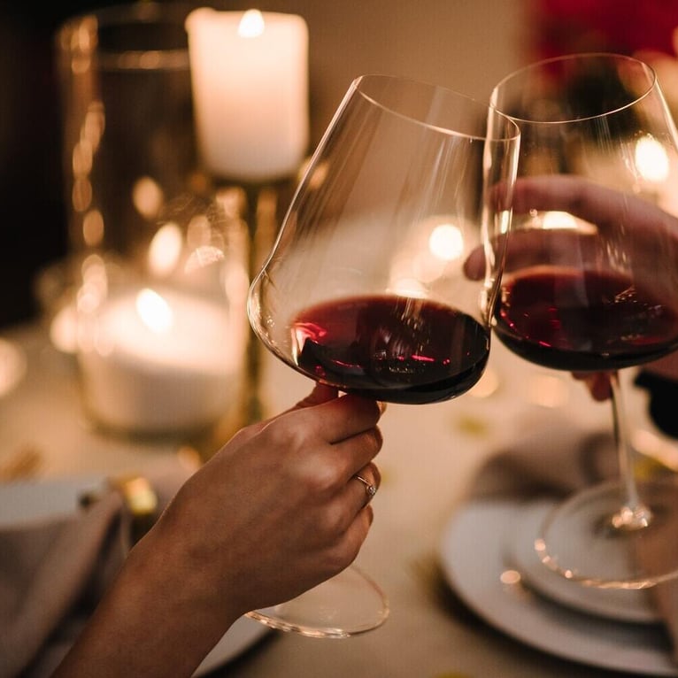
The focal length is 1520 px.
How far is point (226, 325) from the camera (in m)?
0.912
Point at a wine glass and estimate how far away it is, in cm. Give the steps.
Position in the image: (385, 274)
Edges: (312, 632), (426, 83)
Apparent size = sqrt((426 - 312)**2 + (632 - 83)**2) = 561 px
Physical size ~ 23.8 cm
Distance = focal length * physical size / apparent size = 1520 * 23.8 / 561 = 64.5 cm
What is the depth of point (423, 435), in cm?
91.9
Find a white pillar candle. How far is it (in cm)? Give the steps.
Position in the image: (250, 90)
Edges: (241, 13), (259, 180)
Apparent size = sqrt((259 - 241)**2 + (180 - 13)**2) = 168 px
Physical size ~ 9.2 cm
Distance = focal length * physical size / apparent size = 1520 * 9.2 / 168 = 83.2 cm
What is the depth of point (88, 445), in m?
0.909
